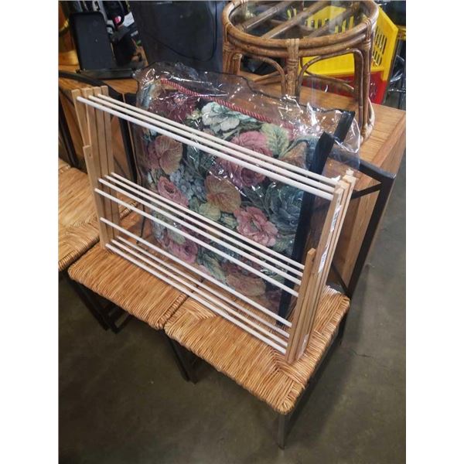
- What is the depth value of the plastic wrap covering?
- 1.30 m
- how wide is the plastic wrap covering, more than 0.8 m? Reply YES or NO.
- NO
